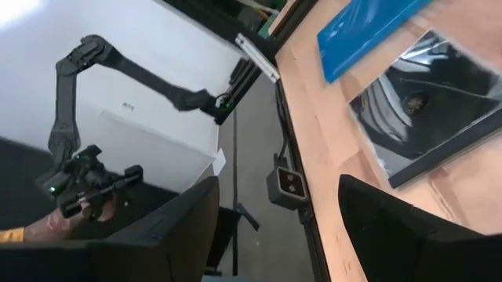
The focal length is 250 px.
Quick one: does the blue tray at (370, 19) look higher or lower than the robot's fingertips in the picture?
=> The blue tray at (370, 19) is higher in the picture.
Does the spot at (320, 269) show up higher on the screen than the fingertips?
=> No.
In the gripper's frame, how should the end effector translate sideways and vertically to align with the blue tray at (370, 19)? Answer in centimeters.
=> To center the blue tray at (370, 19) on the tool axis, the gripper moves 15.9 centimeters to the right and 9.4 centimeters up.
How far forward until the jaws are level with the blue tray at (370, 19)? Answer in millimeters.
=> The remaining forward travel before the fingers are even with the blue tray at (370, 19) is 318 millimeters.
